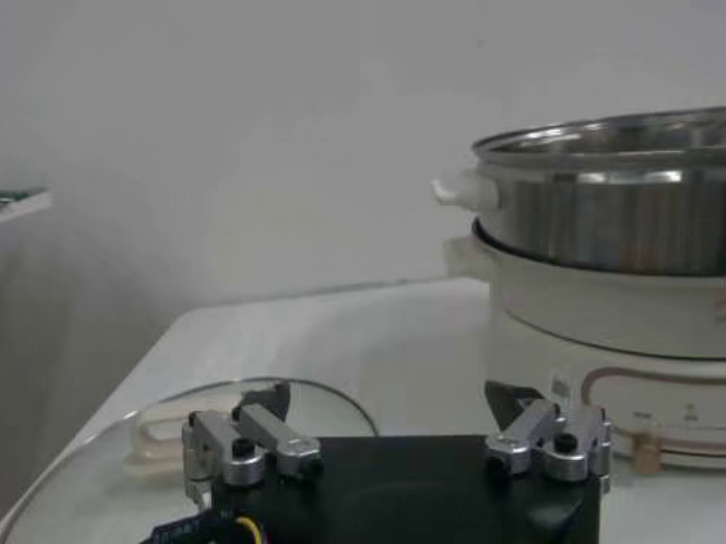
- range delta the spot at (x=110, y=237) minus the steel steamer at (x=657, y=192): 17.9 in
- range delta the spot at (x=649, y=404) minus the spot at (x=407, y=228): -16.0 in
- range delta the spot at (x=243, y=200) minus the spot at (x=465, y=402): 10.2 in
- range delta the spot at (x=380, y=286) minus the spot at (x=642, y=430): 16.9 in
